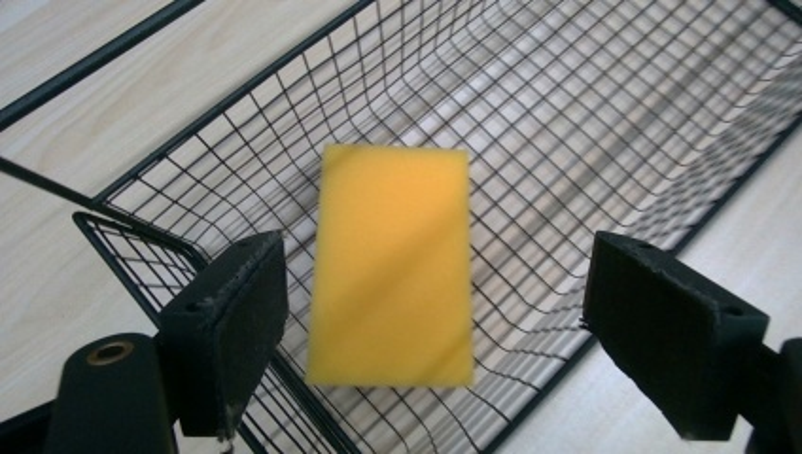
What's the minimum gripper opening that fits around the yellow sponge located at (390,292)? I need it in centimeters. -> Looks like 6.5 cm.
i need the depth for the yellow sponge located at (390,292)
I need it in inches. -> 6.8 in, roughly.
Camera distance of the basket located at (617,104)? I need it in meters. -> Around 0.235 m.
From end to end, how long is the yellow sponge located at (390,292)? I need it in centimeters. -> That's around 10.1 cm.
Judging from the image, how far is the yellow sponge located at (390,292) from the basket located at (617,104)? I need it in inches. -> 6.8 in
